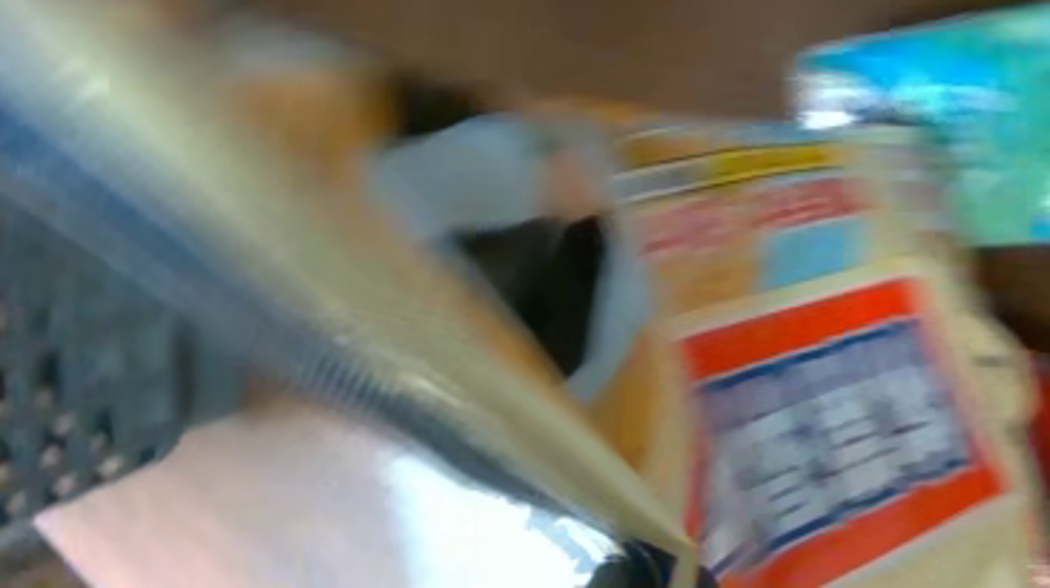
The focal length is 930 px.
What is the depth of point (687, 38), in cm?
29.8
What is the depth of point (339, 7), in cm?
40.7
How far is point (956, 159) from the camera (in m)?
0.22
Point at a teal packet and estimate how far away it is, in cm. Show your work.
Position in the image: (1014, 76)
Edges: (957, 20), (997, 245)
Apparent size = √((997 - 957)² + (245 - 20)²) = 229 px
Real size ≈ 5.4 cm
Distance from the camera = focal length × real size / apparent size = 930 × 5.4 / 229 = 21.9 cm
